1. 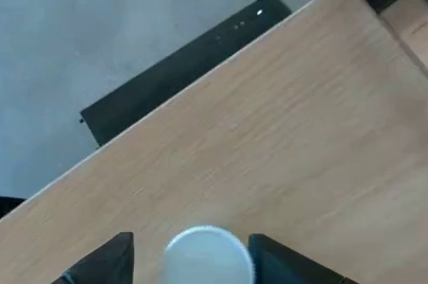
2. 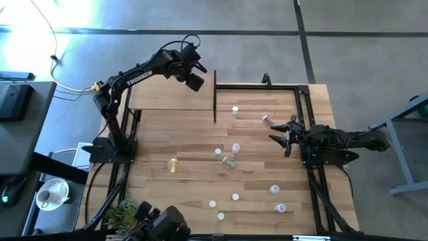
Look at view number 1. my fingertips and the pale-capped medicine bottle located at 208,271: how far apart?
0.7 inches.
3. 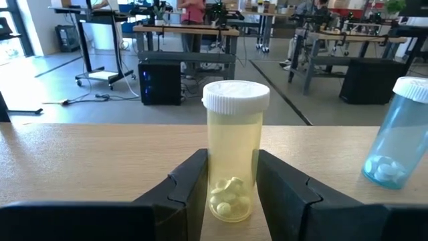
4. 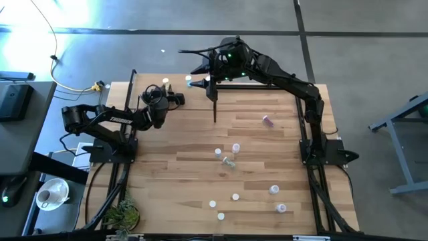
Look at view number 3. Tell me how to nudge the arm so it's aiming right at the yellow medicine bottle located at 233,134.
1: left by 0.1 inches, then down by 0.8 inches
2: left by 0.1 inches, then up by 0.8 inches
2
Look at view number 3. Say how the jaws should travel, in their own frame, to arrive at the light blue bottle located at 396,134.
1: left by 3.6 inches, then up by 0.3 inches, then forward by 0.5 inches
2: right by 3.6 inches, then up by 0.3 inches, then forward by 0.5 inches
2
